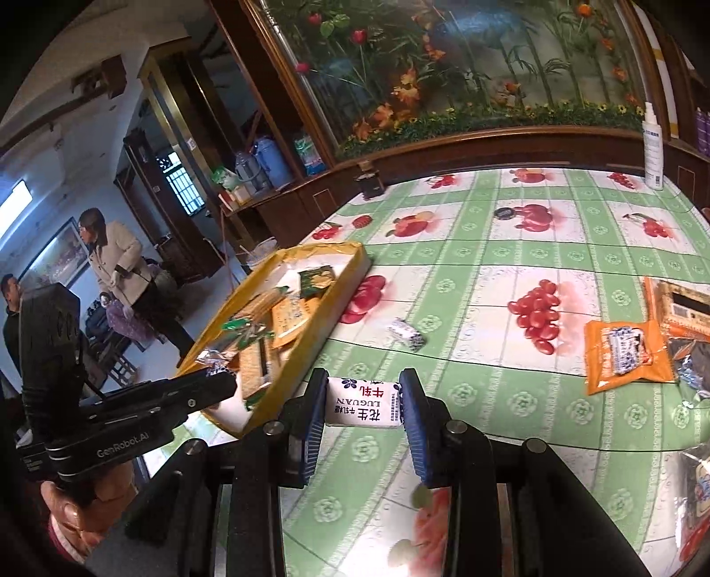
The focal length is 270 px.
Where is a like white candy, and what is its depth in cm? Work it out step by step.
Location: (363, 403)
Edges: (363, 427), (366, 380)
Size in the image = sqrt((366 - 363)**2 + (427 - 380)**2) = 47 px
Real size ~ 2.2 cm
Distance = focal length * real size / size in the image = 270 * 2.2 / 47 = 12.6 cm
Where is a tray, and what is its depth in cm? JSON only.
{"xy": [341, 284], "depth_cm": 32.7}
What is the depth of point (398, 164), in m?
1.224
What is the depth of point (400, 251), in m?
0.392
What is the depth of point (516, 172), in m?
0.456
